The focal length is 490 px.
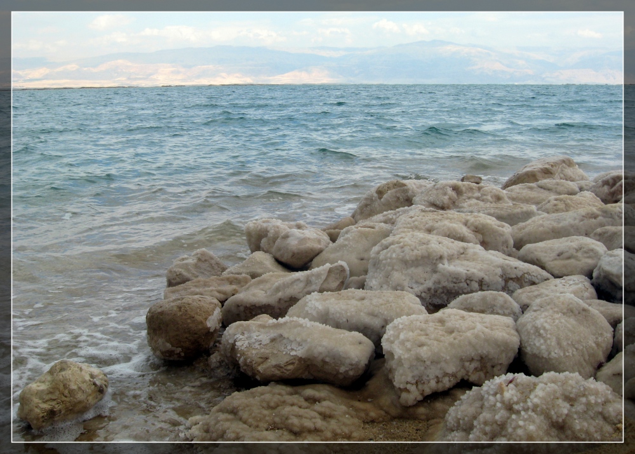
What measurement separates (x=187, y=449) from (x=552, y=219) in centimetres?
314

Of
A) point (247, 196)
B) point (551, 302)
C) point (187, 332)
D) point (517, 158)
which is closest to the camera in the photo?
point (551, 302)

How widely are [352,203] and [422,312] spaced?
15.0 ft

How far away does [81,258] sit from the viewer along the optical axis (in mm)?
5105

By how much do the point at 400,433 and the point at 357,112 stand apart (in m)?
20.0

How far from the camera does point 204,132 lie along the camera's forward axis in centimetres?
1592

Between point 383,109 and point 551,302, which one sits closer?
point 551,302

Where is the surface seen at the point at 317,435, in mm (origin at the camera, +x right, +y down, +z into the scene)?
(1, 859, 2006)

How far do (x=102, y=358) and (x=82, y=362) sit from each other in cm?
13

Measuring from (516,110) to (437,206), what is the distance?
776 inches

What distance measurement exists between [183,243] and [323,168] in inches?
184

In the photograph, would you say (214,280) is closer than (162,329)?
No

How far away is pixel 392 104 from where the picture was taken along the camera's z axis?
26.5 m

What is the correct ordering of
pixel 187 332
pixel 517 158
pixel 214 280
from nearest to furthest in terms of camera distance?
pixel 187 332 < pixel 214 280 < pixel 517 158

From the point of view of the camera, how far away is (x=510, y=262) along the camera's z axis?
3.10 metres

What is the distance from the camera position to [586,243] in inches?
126

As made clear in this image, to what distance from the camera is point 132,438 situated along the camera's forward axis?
7.59 feet

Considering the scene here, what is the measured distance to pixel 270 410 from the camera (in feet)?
7.07

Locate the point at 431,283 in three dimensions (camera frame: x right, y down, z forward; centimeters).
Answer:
(70, 35, 300)

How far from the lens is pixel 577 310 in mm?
2287

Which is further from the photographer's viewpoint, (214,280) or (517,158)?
(517,158)

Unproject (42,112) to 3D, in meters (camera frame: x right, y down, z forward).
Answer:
(-13.88, -5.76, 24.64)

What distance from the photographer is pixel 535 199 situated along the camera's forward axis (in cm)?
515
